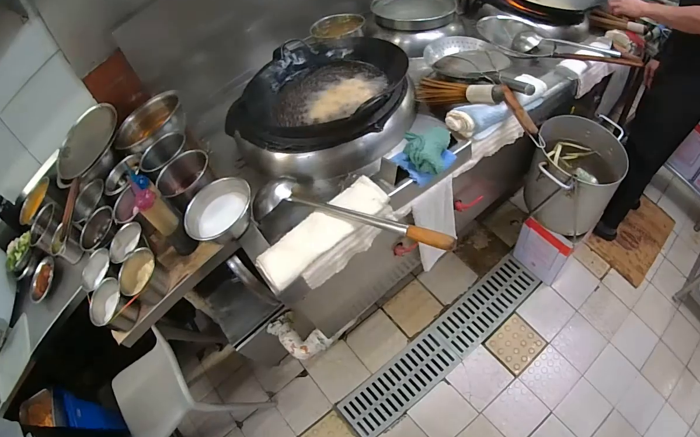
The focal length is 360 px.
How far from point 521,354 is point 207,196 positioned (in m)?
1.293

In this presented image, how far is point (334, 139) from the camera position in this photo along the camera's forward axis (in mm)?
853

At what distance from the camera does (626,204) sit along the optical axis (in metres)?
1.436

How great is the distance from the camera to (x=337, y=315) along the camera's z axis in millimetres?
1094

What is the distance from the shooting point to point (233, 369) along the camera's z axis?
4.843ft

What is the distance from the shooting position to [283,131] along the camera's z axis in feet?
2.841

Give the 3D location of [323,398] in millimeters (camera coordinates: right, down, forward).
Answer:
(-127, 732, 1353)

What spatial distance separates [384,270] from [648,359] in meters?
1.289

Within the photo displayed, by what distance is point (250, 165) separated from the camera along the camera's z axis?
1025mm

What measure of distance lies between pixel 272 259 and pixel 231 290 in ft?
1.750

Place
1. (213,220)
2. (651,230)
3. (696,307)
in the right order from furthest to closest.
(651,230) > (696,307) > (213,220)

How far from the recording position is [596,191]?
0.980 m

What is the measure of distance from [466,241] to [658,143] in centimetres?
143.7

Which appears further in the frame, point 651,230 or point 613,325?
point 651,230

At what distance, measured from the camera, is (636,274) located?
1353 mm

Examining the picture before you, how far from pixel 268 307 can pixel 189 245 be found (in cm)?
41.0

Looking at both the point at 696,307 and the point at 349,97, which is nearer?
the point at 349,97

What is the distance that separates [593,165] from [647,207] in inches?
36.38

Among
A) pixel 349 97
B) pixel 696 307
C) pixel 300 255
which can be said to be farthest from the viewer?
pixel 696 307

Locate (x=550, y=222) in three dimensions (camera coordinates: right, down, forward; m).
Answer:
(0.722, -0.005, 1.170)

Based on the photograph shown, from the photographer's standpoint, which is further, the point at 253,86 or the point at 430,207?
the point at 253,86

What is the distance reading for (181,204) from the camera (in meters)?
0.813

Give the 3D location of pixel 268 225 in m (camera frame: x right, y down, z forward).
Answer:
(-0.214, 0.013, 0.932)
